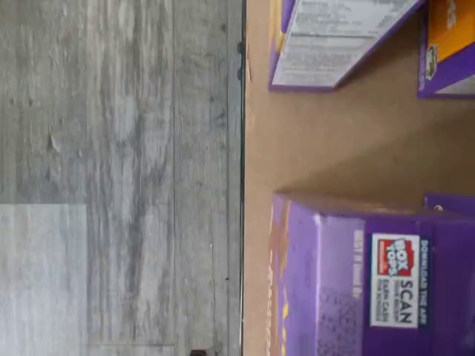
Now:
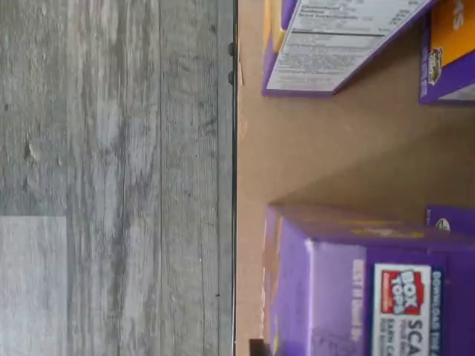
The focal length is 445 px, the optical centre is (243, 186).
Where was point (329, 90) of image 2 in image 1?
[330, 86]
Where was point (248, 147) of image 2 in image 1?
[255, 139]
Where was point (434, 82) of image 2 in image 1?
[430, 77]
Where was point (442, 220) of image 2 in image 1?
[438, 207]
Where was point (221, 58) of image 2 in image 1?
[231, 56]
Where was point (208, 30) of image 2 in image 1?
[218, 29]
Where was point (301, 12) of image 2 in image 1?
[297, 18]
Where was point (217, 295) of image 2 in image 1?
[227, 278]
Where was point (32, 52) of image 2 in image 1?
[54, 51]
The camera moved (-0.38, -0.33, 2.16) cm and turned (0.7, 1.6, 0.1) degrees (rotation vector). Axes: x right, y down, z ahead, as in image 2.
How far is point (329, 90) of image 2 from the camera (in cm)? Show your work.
Match in image 1: (330, 86)
Lens distortion: small
Corrected for the turn = (330, 86) rotated by (-0.7, -1.6, -0.1) degrees = (317, 92)
Disparity in x = 317 - 329 = -12 px
Pixels from centre = 317 - 243 = 74 px
Depth = (focal length * move right - pixels from centre * move ahead) / disparity = (445 * (-0.38) - 74 * 2.16) / (-12) = (-169.1 - 159.84) / (-12) = -328.94 / (-12) = 27.4 cm
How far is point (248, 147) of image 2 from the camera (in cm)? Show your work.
Match in image 1: (255, 139)
Lens distortion: small
Corrected for the turn = (255, 139) rotated by (-0.7, -1.6, -0.1) degrees = (242, 144)
Disparity in x = 242 - 248 = -6 px, too small to triangulate
Estimated depth ≈ 30.4 cm
